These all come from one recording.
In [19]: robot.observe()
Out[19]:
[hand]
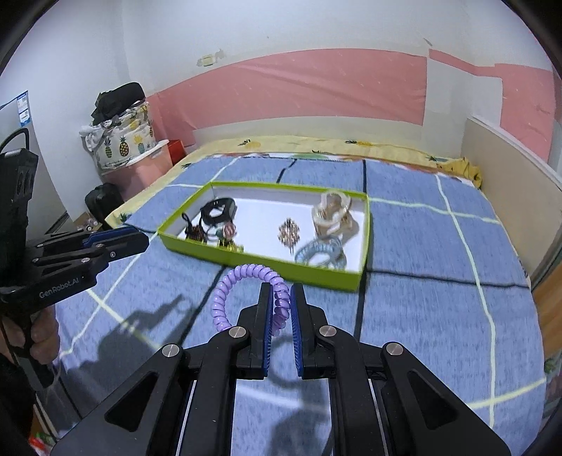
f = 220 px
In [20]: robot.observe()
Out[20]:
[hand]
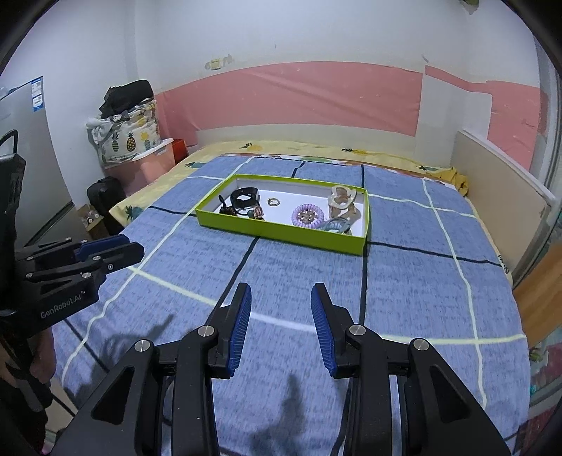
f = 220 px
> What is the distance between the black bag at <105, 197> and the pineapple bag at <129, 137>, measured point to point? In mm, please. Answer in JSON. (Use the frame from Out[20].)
{"result_mm": 445}
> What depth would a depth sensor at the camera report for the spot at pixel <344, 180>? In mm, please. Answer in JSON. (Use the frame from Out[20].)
{"result_mm": 464}
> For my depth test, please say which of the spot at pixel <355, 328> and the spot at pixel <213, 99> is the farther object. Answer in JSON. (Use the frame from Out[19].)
{"result": "spot at pixel <213, 99>"}
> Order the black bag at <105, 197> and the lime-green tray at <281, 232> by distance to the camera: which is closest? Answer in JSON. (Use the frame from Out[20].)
{"result": "lime-green tray"}
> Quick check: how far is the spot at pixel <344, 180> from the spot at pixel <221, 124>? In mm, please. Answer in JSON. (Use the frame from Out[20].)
{"result_mm": 1483}
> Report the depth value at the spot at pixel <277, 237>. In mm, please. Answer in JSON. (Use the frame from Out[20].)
{"result_mm": 320}
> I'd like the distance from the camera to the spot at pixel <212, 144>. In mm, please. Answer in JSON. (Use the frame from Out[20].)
{"result_mm": 1674}
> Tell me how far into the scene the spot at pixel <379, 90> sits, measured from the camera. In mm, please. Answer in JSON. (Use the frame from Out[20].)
{"result_mm": 1039}
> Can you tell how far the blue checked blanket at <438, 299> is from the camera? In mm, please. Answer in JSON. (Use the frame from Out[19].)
{"result_mm": 186}
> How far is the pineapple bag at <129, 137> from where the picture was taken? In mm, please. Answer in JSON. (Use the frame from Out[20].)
{"result_mm": 1045}
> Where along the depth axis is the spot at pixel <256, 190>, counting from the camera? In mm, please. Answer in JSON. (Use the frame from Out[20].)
{"result_mm": 417}
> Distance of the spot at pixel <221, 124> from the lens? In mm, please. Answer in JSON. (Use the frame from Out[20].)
{"result_mm": 1556}
